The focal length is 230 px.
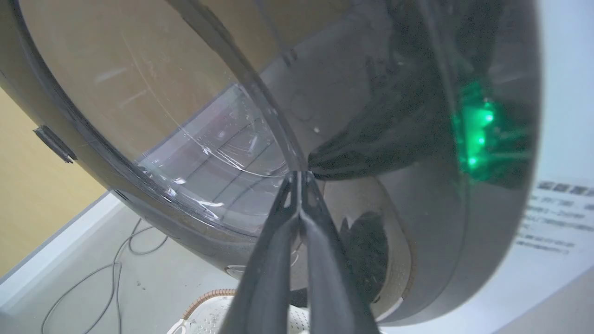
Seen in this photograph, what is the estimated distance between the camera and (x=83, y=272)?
27.54 inches

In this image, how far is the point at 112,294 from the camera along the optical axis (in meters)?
0.616

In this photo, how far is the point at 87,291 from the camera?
644mm

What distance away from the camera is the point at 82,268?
71.2cm

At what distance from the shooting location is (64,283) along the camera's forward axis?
68.5 centimetres

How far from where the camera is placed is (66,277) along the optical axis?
70.1 cm

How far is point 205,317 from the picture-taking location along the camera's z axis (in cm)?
42.0

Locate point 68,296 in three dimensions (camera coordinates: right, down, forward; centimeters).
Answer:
(-68.6, 39.5, 64.3)

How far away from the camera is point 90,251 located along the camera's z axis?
2.507 ft

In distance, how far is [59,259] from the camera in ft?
2.507
